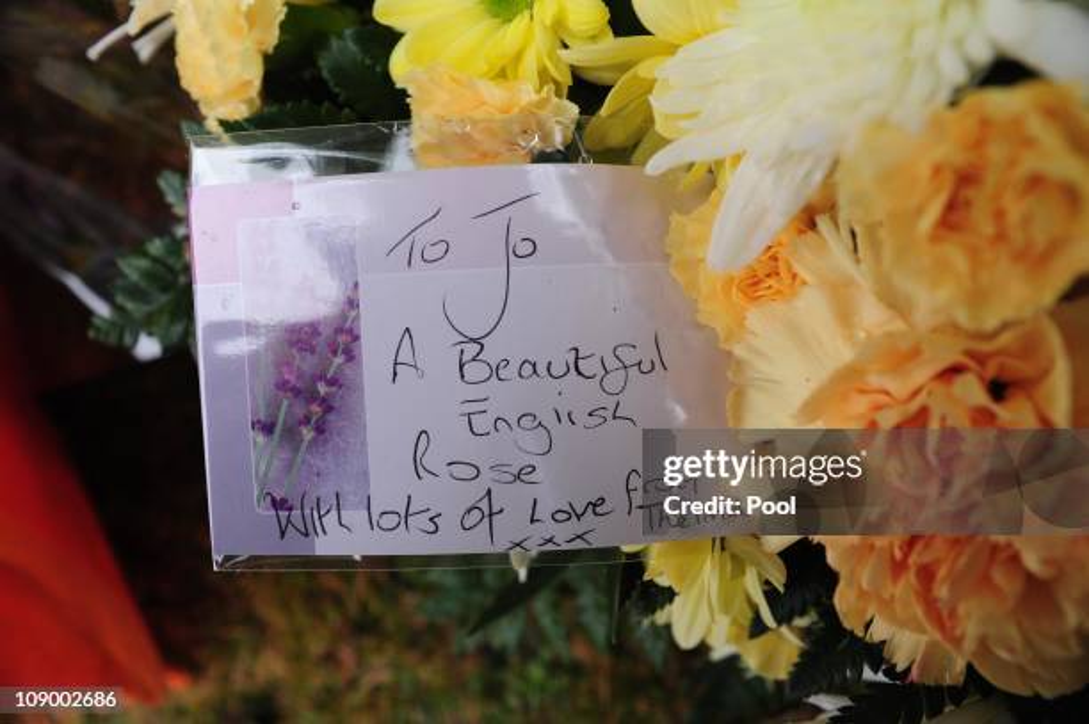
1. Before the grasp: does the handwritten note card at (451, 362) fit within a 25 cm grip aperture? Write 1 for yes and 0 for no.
1
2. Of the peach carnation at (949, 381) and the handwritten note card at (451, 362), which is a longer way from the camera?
The handwritten note card
